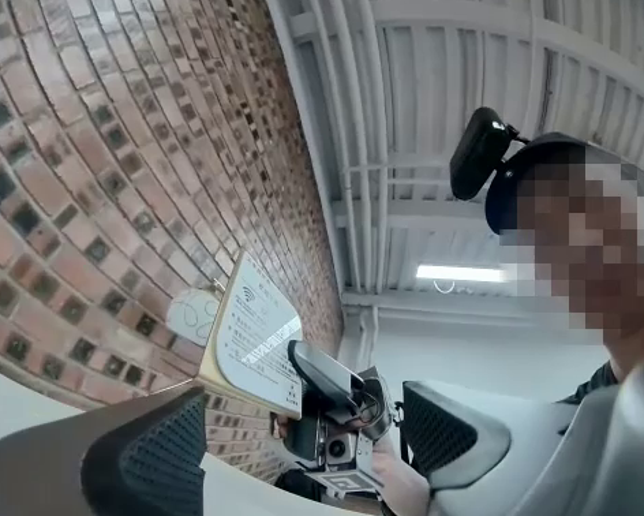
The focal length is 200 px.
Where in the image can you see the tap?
not in frame
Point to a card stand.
<251, 339>
